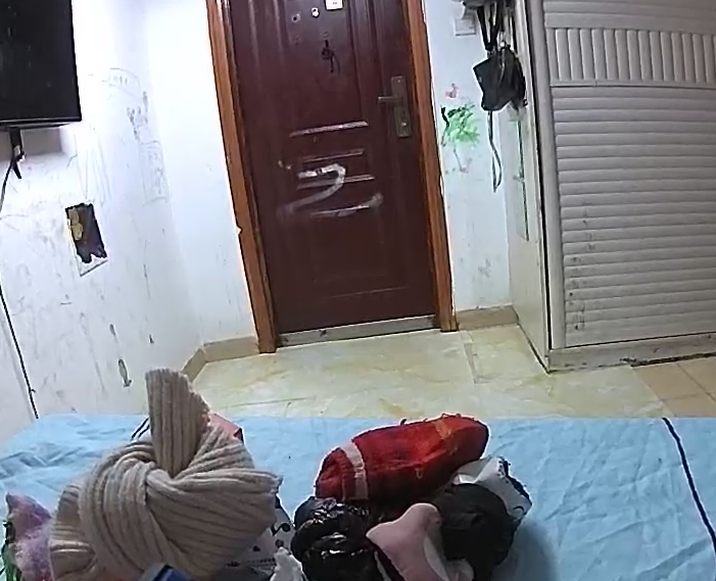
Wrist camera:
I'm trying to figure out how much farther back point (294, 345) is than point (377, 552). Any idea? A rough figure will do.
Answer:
9 feet
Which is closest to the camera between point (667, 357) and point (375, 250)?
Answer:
point (667, 357)
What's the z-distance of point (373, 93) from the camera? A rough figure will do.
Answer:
9 feet
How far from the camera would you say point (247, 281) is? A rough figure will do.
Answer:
9 feet
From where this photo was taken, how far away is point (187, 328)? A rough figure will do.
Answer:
9 feet
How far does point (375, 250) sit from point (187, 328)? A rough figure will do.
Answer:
3 feet
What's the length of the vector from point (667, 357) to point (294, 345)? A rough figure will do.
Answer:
5 feet
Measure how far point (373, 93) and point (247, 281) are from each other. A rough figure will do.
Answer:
3 feet
